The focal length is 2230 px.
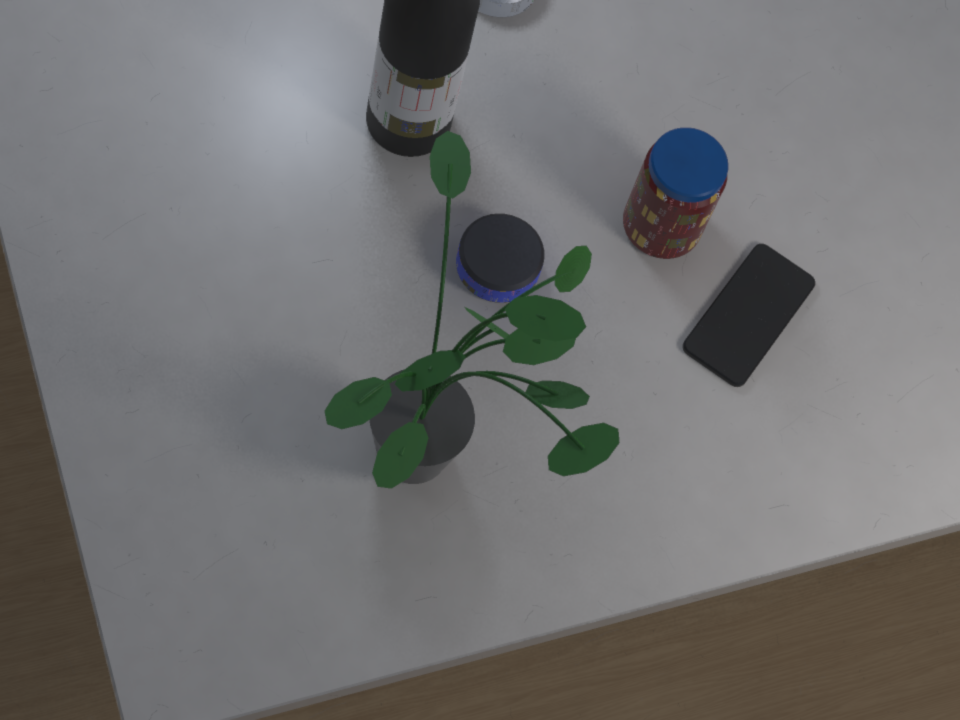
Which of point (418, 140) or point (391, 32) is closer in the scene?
point (391, 32)

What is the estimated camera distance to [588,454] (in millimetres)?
1788

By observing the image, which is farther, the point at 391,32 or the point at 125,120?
the point at 125,120

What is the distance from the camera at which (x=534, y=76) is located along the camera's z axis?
2.315 m

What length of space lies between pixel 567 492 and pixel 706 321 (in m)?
0.232

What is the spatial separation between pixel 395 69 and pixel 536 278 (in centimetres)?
25.0

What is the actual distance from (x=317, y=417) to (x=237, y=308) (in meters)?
0.137

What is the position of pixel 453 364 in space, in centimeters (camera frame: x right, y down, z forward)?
(-2.3, 0.4, 189.6)

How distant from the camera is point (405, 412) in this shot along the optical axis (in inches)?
80.83

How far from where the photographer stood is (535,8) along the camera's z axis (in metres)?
2.347

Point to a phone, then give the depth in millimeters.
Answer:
[749, 315], 2228 millimeters

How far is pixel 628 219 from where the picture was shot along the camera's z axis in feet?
7.319

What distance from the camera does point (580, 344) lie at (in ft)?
7.220

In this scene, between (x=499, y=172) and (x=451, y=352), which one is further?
(x=499, y=172)

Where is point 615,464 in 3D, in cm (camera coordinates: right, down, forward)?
(13.1, 10.1, 215.5)

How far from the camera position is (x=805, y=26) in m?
2.381

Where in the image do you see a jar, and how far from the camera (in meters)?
(675, 193), 2.127 meters

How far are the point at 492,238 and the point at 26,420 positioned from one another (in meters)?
0.814

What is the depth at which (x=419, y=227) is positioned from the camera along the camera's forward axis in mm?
2229
